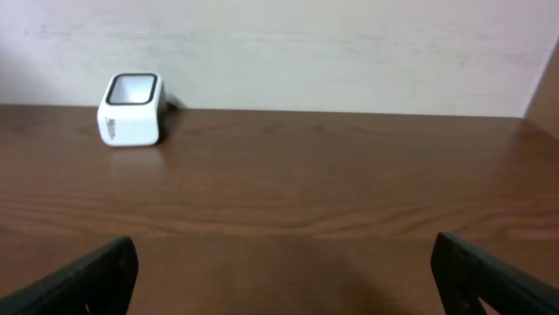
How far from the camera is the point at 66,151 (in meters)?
0.455

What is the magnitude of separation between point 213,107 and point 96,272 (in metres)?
0.559

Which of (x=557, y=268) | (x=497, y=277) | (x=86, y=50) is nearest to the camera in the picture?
(x=497, y=277)

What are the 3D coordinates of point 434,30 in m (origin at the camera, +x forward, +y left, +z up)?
(0.538, -0.288, 0.236)

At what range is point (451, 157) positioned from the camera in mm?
475

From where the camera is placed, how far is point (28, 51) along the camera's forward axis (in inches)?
21.46

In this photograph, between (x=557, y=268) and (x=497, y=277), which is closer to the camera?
(x=497, y=277)

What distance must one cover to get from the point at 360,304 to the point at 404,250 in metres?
0.086

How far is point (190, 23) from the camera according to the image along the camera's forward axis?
1.720ft

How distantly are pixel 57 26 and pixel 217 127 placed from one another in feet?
1.118

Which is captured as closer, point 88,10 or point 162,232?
point 162,232

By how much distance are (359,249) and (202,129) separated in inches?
13.69

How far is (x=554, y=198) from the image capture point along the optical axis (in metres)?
0.391

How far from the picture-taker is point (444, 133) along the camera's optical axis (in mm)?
546

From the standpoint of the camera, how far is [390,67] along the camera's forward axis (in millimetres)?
572

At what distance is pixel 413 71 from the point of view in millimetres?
577

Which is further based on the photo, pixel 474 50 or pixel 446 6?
pixel 474 50

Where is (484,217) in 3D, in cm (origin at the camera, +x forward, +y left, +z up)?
(35.4, -24.9, -7.3)

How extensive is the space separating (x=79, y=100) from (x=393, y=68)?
636 millimetres

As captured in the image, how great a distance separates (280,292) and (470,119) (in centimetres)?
56.4

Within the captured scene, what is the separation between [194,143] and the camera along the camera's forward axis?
1.598 feet

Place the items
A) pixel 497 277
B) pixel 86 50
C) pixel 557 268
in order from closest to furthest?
1. pixel 497 277
2. pixel 557 268
3. pixel 86 50

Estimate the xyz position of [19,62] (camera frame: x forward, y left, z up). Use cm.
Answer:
(55.7, 49.9, 18.2)
